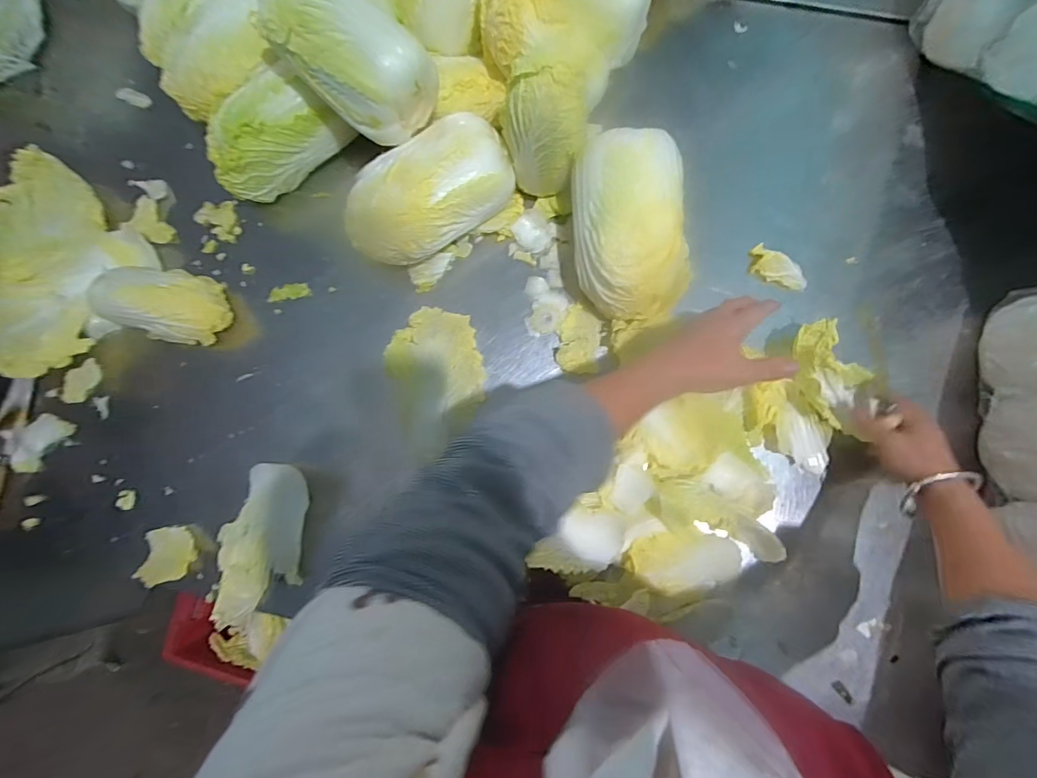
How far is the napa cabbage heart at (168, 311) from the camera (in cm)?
53.6
